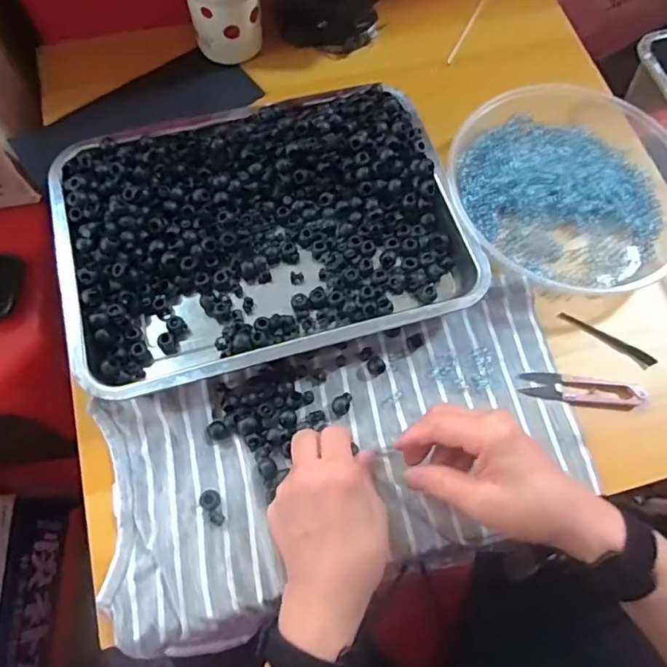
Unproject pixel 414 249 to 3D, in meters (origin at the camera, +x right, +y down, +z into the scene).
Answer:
(0.074, -0.077, 0.492)

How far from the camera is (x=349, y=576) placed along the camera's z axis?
13.57 inches

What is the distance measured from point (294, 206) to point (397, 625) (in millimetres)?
446

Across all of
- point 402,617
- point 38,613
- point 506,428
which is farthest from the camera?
point 38,613

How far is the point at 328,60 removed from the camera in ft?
1.919

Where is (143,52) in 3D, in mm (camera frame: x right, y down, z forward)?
(-208, -308, 589)

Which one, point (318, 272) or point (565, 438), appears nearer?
point (565, 438)

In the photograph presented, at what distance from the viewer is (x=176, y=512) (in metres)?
0.416

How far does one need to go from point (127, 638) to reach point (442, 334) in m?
0.338

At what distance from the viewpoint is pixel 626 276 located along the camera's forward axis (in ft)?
1.631

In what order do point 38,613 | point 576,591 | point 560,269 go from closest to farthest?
1. point 576,591
2. point 560,269
3. point 38,613

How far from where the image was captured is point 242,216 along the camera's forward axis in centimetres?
49.8

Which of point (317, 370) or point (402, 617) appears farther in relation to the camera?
point (402, 617)

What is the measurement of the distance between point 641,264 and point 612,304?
0.207 ft

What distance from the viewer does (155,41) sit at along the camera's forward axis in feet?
1.951

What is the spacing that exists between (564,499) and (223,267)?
32.7cm

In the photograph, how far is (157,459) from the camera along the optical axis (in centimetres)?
43.2

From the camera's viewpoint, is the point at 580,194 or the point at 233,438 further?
the point at 580,194

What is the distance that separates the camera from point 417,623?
0.566 m

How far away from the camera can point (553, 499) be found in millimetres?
332

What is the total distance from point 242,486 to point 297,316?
0.485 ft

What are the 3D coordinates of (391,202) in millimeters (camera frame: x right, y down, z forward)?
(54, -122, 500)

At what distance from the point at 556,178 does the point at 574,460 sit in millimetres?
263
